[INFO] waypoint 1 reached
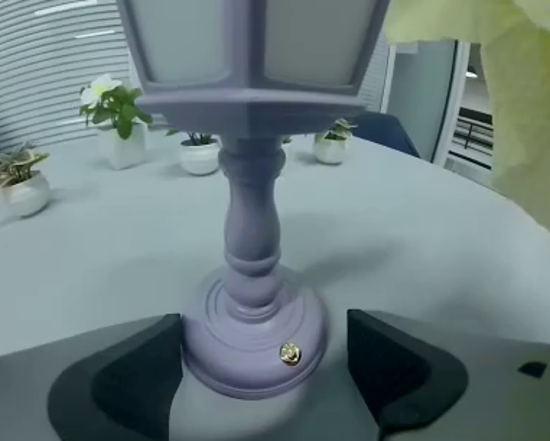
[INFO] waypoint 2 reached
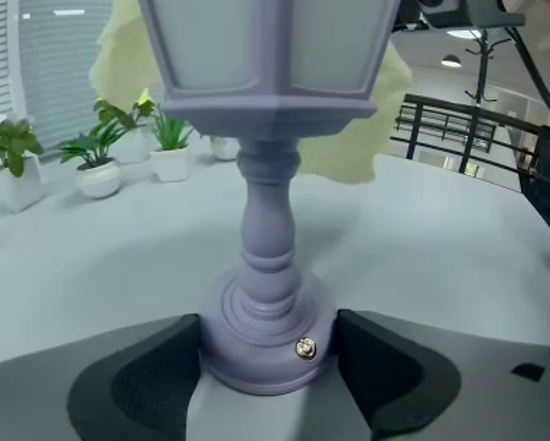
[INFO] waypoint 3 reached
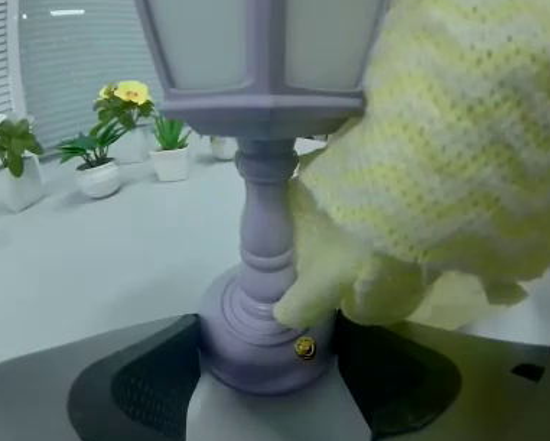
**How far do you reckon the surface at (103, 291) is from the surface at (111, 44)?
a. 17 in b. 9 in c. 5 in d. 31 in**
d

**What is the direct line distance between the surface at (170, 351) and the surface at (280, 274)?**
2 in.

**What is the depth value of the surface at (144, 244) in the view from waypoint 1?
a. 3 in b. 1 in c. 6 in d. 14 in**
c

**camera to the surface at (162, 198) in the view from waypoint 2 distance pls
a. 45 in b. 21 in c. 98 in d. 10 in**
d

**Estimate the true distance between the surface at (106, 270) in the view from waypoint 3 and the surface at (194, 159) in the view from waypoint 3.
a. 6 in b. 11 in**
b

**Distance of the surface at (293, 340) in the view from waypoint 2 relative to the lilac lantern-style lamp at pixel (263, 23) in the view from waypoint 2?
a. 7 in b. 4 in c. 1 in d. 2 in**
b

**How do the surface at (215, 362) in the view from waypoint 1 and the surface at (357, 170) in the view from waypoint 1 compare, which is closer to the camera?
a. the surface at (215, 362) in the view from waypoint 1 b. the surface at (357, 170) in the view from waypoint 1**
a

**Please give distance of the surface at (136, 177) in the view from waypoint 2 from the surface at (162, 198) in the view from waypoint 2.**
5 in.

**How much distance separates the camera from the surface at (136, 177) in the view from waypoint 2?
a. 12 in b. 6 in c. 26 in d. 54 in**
a

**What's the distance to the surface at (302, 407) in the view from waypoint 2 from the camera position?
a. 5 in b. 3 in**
b

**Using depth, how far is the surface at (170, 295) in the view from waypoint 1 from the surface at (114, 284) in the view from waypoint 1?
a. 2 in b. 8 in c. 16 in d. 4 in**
a

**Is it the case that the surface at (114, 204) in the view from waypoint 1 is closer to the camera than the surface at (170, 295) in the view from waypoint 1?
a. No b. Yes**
a

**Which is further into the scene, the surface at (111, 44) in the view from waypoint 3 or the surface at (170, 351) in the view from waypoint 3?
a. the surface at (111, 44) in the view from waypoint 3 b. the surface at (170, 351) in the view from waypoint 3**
a

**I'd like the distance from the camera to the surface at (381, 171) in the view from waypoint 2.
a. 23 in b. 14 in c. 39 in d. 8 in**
b

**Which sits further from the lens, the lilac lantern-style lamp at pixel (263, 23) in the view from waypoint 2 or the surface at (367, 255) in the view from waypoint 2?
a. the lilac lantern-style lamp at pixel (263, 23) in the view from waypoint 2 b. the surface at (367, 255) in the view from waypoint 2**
b

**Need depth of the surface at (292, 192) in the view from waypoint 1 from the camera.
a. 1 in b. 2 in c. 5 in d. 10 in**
d

